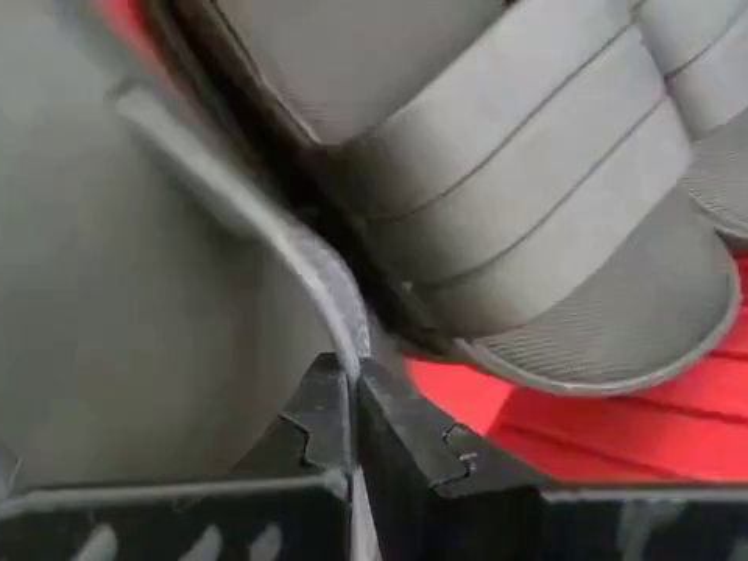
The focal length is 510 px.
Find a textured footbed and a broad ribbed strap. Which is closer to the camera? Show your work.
Textured footbed: at (647, 317), depth ≈ 17.0 cm
Broad ribbed strap: at (491, 301), depth ≈ 14.6 cm
Comparison: 14.6 < 17.0
Answer: broad ribbed strap
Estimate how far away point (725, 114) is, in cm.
16.6
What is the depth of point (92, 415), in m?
0.177
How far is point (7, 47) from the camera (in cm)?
15.8
